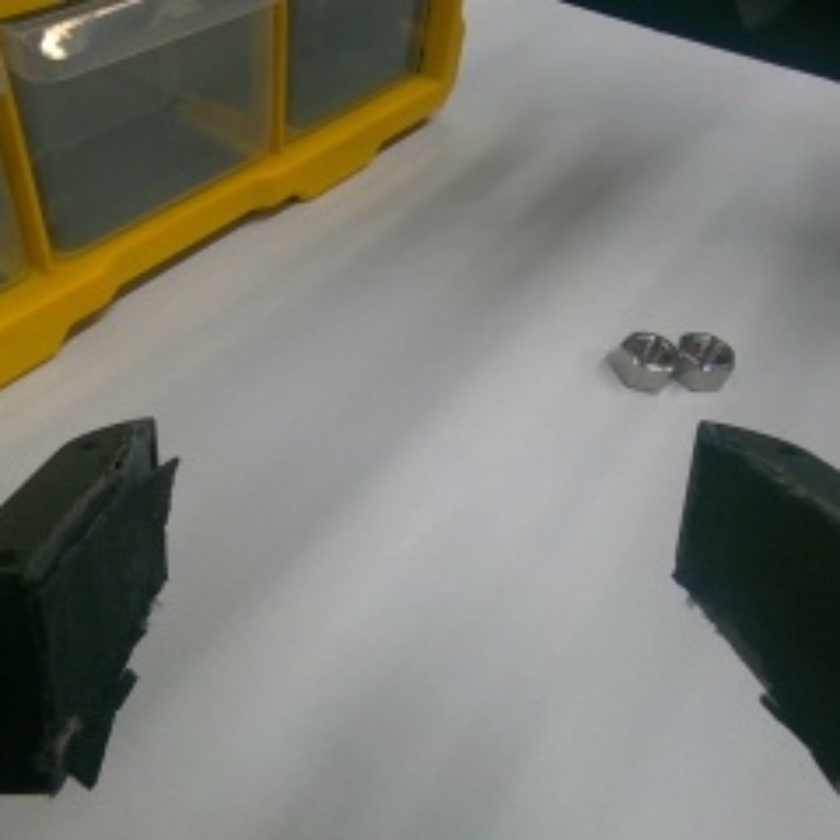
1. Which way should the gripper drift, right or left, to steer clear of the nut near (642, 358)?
left
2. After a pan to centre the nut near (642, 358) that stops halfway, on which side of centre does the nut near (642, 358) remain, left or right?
right
